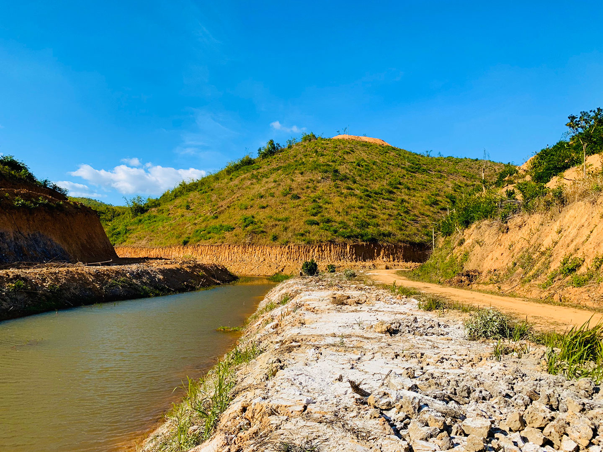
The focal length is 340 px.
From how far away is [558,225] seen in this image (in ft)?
43.1

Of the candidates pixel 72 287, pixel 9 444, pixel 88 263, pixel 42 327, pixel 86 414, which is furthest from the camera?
pixel 88 263

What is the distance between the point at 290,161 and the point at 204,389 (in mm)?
54856

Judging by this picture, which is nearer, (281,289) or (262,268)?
(281,289)

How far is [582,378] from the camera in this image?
3949mm

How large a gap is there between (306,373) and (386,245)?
32.7 m

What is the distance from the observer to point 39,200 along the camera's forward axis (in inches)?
825

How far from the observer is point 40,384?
21.0 ft

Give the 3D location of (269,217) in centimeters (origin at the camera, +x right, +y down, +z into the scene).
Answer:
(-377, -107, 4025)

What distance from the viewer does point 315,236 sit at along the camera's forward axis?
35969 millimetres

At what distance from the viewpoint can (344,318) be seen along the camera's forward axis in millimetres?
8531

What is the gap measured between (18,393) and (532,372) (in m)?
8.30

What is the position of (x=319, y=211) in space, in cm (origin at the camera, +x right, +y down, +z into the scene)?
(222, -181, 4112)

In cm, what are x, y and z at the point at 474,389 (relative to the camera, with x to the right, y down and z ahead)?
(206, 196, 403)

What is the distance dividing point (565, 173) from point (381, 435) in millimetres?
19532

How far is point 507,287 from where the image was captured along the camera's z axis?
13.2 metres

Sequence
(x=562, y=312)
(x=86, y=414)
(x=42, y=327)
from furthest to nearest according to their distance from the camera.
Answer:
(x=42, y=327) > (x=562, y=312) > (x=86, y=414)

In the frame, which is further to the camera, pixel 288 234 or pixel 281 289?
pixel 288 234

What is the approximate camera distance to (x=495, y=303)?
397 inches

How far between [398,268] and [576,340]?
28510mm

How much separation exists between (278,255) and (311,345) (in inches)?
1133

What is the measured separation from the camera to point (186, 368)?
7602 millimetres
